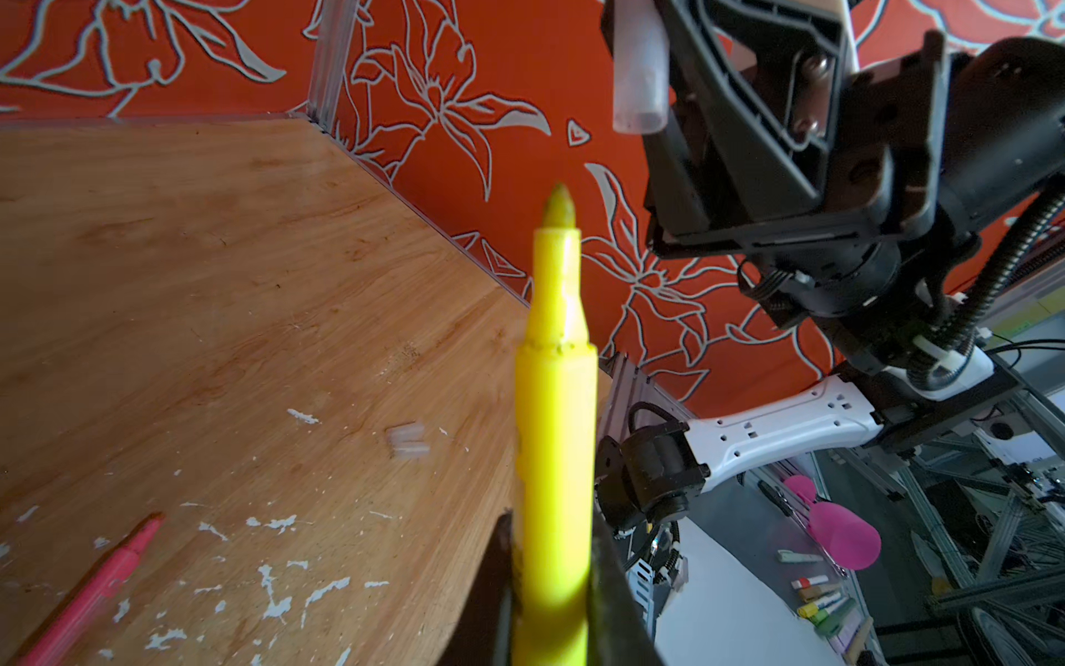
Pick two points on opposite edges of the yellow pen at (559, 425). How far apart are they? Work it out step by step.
Real size ~ 1.4 cm
Edges: (517, 424), (594, 426)
Size in pixels = sqrt((594 - 517)**2 + (426 - 424)**2) = 77 px
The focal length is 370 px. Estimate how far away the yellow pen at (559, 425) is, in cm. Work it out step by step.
Depth = focal length * real size / size in pixels = 370 * 1.4 / 77 = 6.7 cm
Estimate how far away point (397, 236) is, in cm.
60.1
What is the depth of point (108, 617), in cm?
23.0
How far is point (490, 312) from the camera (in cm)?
60.5
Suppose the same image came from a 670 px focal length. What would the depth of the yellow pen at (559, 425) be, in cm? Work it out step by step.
Depth = focal length * real size / size in pixels = 670 * 1.4 / 77 = 12.2 cm
